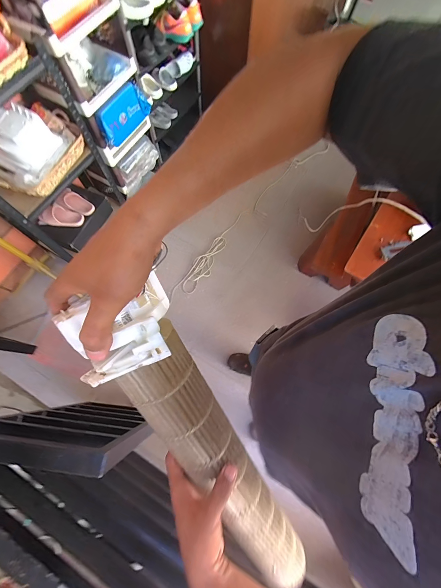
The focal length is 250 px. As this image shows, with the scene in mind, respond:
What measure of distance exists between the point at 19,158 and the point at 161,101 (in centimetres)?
86.8

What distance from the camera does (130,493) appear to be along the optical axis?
3.102 feet

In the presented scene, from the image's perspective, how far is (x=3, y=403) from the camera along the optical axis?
4.810ft

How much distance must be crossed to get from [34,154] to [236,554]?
4.614 ft

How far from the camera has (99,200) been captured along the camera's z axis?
4.686 feet

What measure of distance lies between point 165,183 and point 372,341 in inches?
9.44

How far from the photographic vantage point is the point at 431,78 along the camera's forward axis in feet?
0.620

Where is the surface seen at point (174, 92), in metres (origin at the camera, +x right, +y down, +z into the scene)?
(-0.260, -1.146, 1.449)

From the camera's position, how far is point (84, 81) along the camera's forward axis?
3.416ft

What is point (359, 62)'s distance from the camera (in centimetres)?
20.8

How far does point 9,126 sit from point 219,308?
120.9 centimetres

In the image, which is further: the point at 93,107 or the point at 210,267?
the point at 210,267

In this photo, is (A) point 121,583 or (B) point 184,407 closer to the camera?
(B) point 184,407

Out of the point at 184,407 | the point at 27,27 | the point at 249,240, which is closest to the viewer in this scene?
the point at 184,407

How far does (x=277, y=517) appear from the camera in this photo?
0.442 metres

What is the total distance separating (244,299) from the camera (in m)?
1.557

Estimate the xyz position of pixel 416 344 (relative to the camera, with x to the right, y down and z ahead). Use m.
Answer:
(0.159, 0.041, 0.206)

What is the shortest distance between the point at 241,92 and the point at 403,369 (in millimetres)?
273

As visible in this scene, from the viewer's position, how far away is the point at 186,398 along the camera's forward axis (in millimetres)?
307

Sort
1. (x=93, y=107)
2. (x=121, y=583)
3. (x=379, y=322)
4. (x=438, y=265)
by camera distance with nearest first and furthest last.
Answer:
(x=438, y=265), (x=379, y=322), (x=121, y=583), (x=93, y=107)

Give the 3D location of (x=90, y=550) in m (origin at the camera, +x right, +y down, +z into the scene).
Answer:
(-0.325, 0.640, 0.635)

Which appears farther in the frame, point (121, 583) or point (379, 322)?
point (121, 583)

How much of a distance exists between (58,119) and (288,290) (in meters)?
1.401
